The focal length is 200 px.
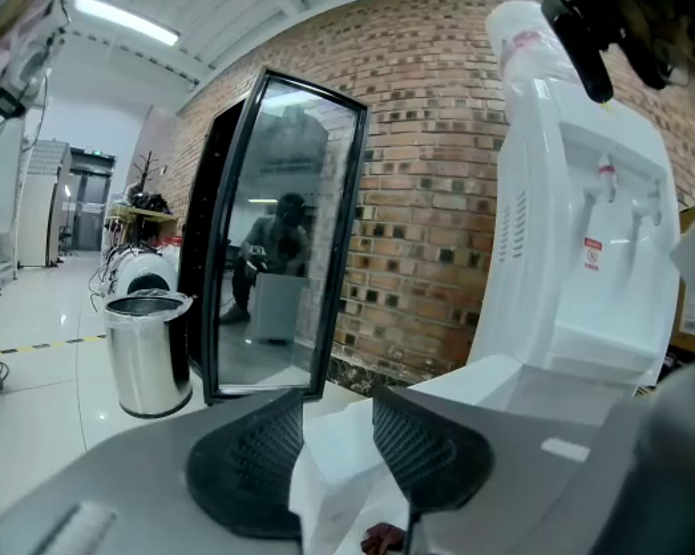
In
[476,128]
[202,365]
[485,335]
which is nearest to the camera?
[485,335]

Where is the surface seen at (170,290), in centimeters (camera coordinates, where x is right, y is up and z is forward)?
(-71.1, -4.3, 64.3)

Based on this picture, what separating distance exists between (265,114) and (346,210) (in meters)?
0.37

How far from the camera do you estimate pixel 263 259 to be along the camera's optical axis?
1.711 ft

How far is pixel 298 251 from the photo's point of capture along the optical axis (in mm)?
565

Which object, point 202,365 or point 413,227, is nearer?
point 202,365

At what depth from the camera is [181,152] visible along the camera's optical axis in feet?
5.24

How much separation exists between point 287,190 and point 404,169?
0.43 meters

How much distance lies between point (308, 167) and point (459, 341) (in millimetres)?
708

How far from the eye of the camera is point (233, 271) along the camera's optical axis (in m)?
0.48

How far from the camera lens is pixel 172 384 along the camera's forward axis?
406 millimetres

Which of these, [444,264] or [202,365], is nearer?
[202,365]

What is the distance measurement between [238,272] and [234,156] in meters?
0.30

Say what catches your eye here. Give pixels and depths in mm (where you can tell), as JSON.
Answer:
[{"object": "dark-framed mirror", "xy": [266, 230]}, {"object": "brick wall", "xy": [425, 190], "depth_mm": 639}]

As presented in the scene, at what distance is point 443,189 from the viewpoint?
2.014 ft

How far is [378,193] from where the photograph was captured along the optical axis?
28.12 inches

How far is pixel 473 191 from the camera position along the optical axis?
1.870 feet

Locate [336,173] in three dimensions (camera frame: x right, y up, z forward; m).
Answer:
(-0.031, 0.323, 0.583)
